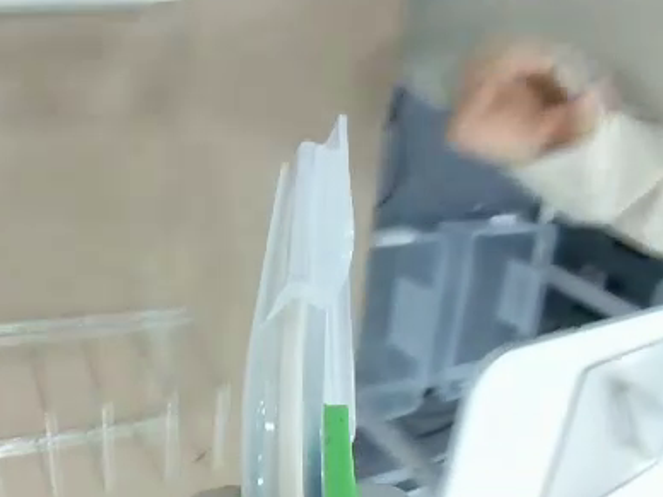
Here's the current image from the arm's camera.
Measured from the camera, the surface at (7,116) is 34.3 centimetres away.
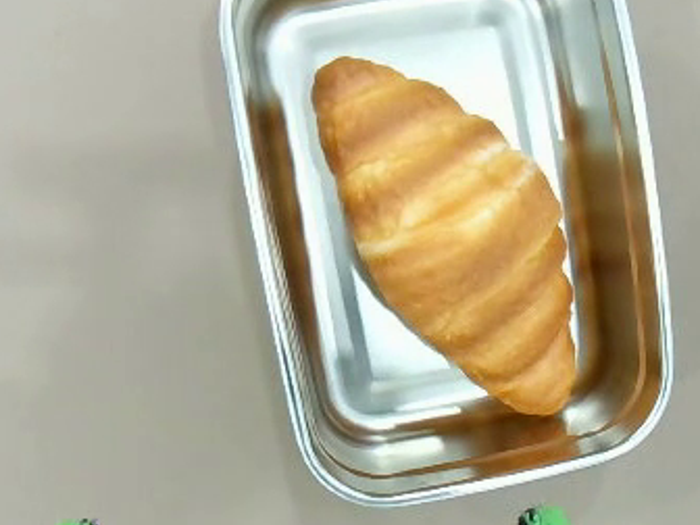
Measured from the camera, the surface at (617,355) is 27.6 centimetres away.
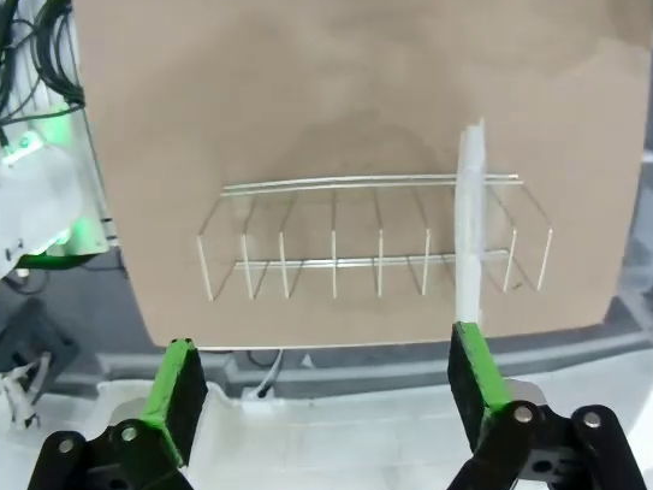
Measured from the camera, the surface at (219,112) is 39.9 centimetres away.
